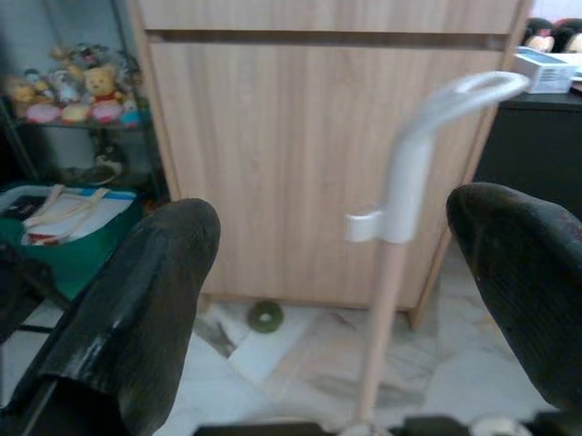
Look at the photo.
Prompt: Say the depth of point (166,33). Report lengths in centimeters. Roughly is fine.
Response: 58 cm.

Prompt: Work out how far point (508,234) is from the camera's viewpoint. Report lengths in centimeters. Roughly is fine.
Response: 8 cm.

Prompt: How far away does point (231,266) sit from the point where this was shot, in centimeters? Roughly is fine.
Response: 87 cm.

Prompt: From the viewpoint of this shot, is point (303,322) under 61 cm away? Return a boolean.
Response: False

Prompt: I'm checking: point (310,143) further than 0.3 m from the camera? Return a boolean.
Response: True

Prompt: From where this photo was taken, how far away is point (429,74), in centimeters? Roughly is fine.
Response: 59 cm.

